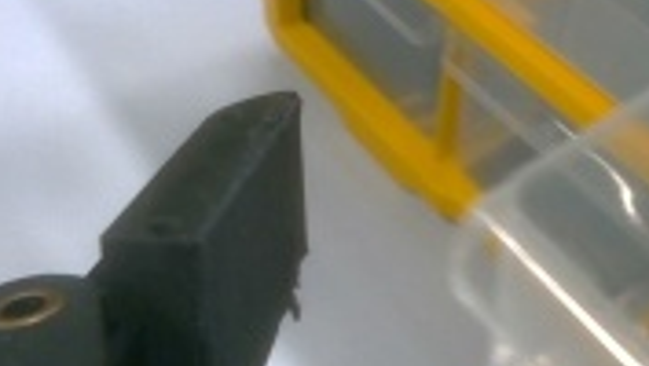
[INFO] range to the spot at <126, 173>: 39.1cm.
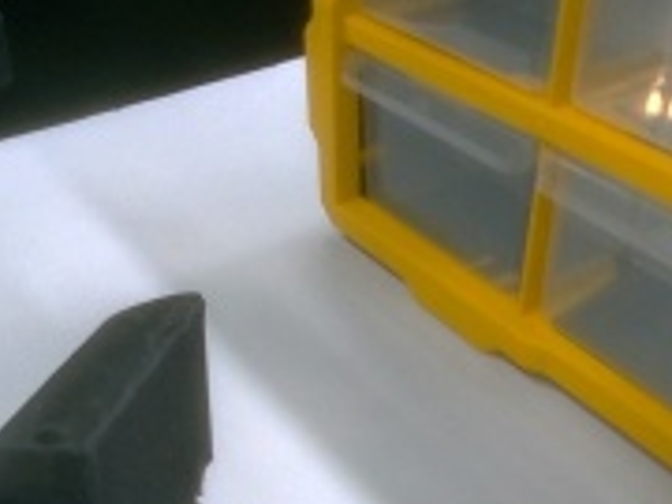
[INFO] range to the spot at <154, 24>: 57.4cm.
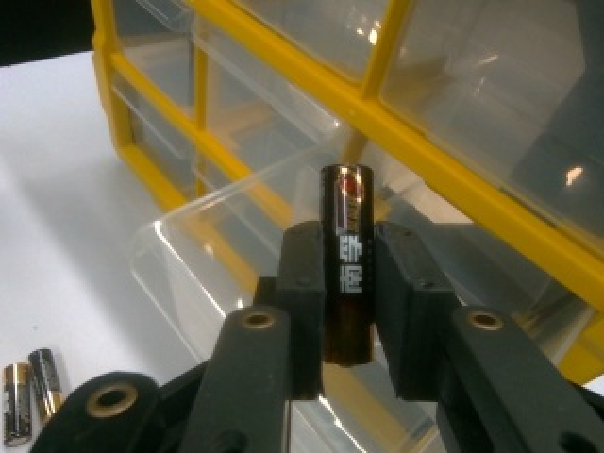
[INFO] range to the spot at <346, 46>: 17.6cm.
